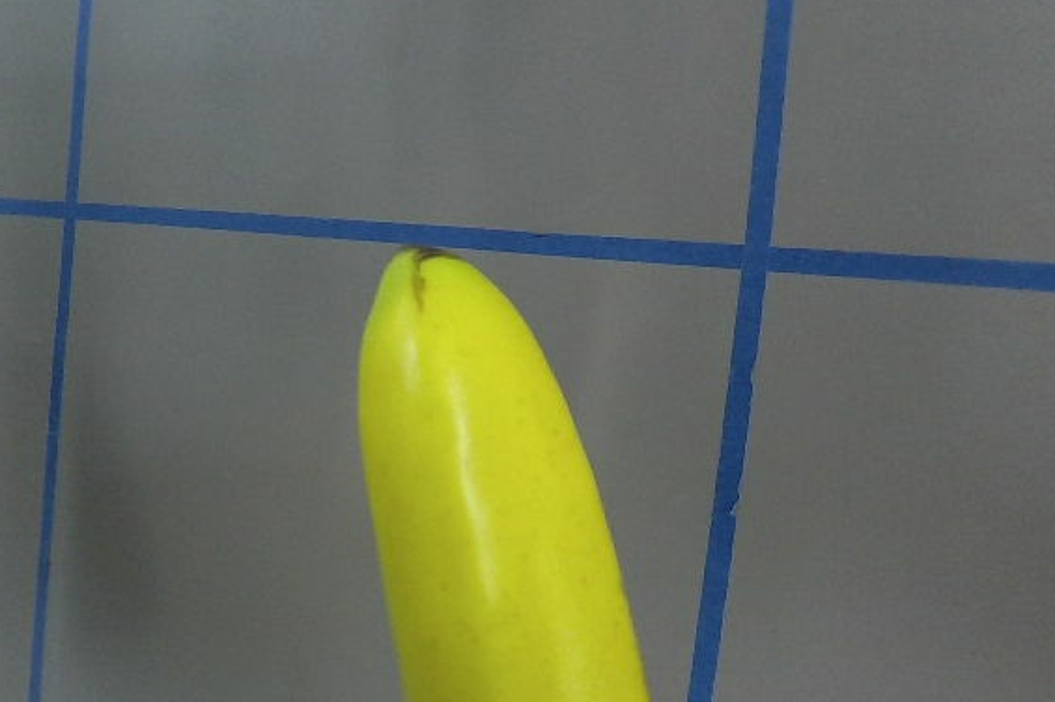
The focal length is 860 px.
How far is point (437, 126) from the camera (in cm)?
41.3
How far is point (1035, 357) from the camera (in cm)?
30.8
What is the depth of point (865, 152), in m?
0.332
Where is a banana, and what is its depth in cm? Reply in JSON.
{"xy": [527, 699], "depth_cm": 13.5}
